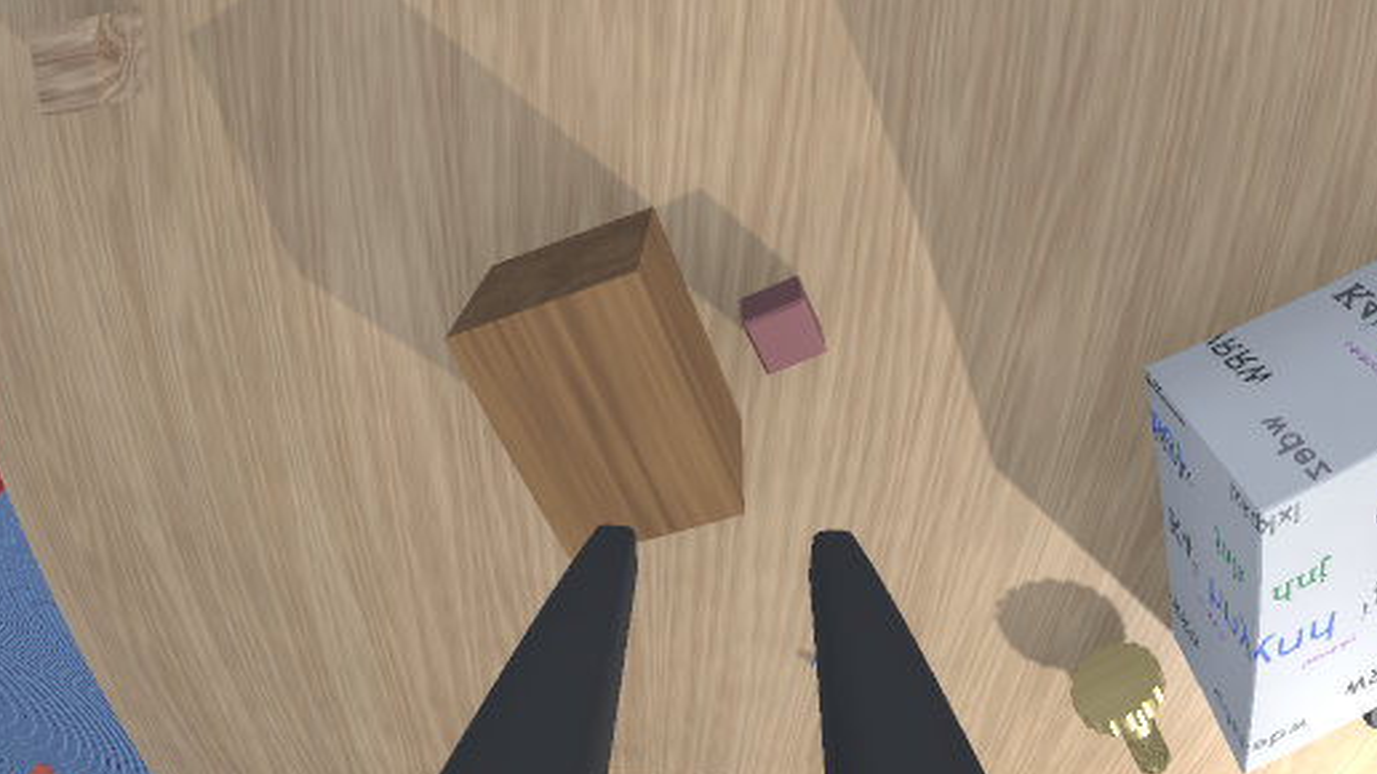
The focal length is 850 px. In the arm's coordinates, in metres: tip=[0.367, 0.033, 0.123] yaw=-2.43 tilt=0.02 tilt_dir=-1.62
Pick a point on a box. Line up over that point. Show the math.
Box: pixel (1356, 487)
Going straight down, the gripper lands at: (724, 274)
Gap right in the picture ≈ 0.170 m
Gap up in the picture ≈ -0.025 m
Picture right, in the arm's axes = (cos(yaw), sin(yaw)) = (cos(-2.43), sin(-2.43)) = (-0.757, -0.653)
Picture up, in the arm's axes = (-sin(yaw), cos(yaw)) = (0.653, -0.757)
Move = gap right · picture right + gap up · picture up = 0.170 · (-0.757, -0.653) + (-0.025) · (0.653, -0.757) = (-0.145, -0.092) m
Goal = tip + move = (0.367, 0.033) + (-0.145, -0.092) = (0.222, -0.059) m
Length of the move = √((-0.145)² + (-0.092)²) = 0.172 m
Lined up to begin with (within 0.02 m)? 0.172 ≥ 0.02, so no
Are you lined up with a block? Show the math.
Block: pixel (604, 385)
Going straight down, the gripper lands at: (724, 274)
Gap right in the picture ≈ -0.028 m
Gap up in the picture ≈ -0.010 m
Picture right, in the arm's axes = (cos(yaw), sin(yaw)) = (cos(-2.43), sin(-2.43)) = (-0.757, -0.653)
Picture up, in the arm's axes = (-sin(yaw), cos(yaw)) = (0.653, -0.757)
Move = gap right · picture right + gap up · picture up = -0.028 · (-0.757, -0.653) + (-0.010) · (0.653, -0.757) = (0.015, 0.026) m
Goal = tip + move = (0.367, 0.033) + (0.015, 0.026) = (0.382, 0.059) m
Length of the move = √(0.015² + 0.026²) = 0.030 m
Lined up (within 0.02 m)? 0.030 ≥ 0.02, so no
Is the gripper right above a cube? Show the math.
Cube: pixel (783, 326)
Going straight down, the gripper lands at: (724, 274)
Gap right in the picture ≈ 0.015 m
Gap up in the picture ≈ -0.008 m
Picture right, in the arm's axes = (cos(yaw), sin(yaw)) = (cos(-2.43), sin(-2.43)) = (-0.757, -0.653)
Picture up, in the arm's axes = (-sin(yaw), cos(yaw)) = (0.653, -0.757)
Move = gap right · picture right + gap up · picture up = 0.015 · (-0.757, -0.653) + (-0.008) · (0.653, -0.757) = (-0.017, -0.004) m
Goal = tip + move = (0.367, 0.033) + (-0.017, -0.004) = (0.350, 0.029) m
Length of the move = √((-0.017)² + (-0.004)²) = 0.017 m
Lined up (within 0.02 m)? 0.017 < 0.02, so yes
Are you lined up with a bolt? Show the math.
Bolt: pixel (1124, 700)
Going straight down, the gripper lands at: (724, 274)
Gap right in the picture ≈ 0.159 m
Gap up in the picture ≈ -0.162 m
Picture right, in the arm's axes = (cos(yaw), sin(yaw)) = (cos(-2.43), sin(-2.43)) = (-0.757, -0.653)
Picture up, in the arm's axes = (-sin(yaw), cos(yaw)) = (0.653, -0.757)
Move = gap right · picture right + gap up · picture up = 0.159 · (-0.757, -0.653) + (-0.162) · (0.653, -0.757) = (-0.226, 0.019) m
Goal = tip + move = (0.367, 0.033) + (-0.226, 0.019) = (0.141, 0.052) m
Length of the move = √((-0.226)² + 0.019²) = 0.227 m
Lined up (within 0.02 m)? 0.227 ≥ 0.02, so no
